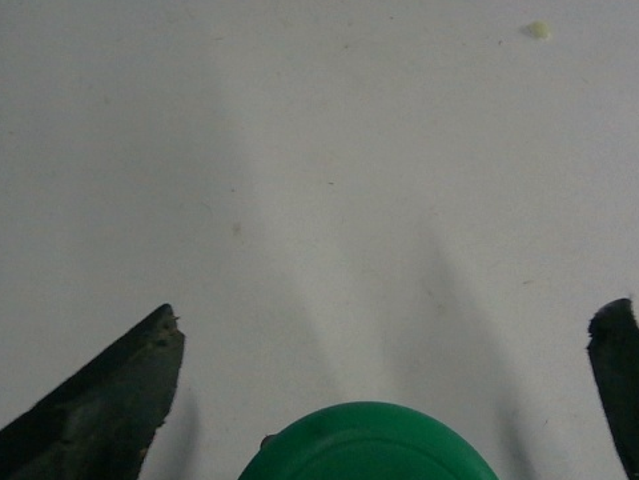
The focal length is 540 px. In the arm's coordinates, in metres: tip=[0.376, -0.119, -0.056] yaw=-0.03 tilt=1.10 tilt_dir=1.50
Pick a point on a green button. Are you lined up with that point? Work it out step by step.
Green button: pixel (368, 460)
Spot straight below the gripper: (355, 385)
Offset right in the image ≈ -0.005 m, after correcting for the viewing angle (in raw pixels, the point is right of the landing spot)
Offset up in the image ≈ -0.025 m
Image right, in the arm's axes = (cos(yaw), sin(yaw)) = (cos(-0.03), sin(-0.03)) = (1.000, -0.030)
Image up, in the arm's axes = (-sin(yaw), cos(yaw)) = (0.030, 1.000)
Move = offset right · image right + offset up · image up = -0.005 · (1.000, -0.030) + (-0.025) · (0.030, 1.000) = (-0.006, -0.025) m
Goal = tip + move = (0.376, -0.119) + (-0.006, -0.025) = (0.370, -0.144) m
Length of the move = √((-0.006)² + (-0.025)²) = 0.026 m
Lined up (within 0.02 m)? 0.026 ≥ 0.02, so no
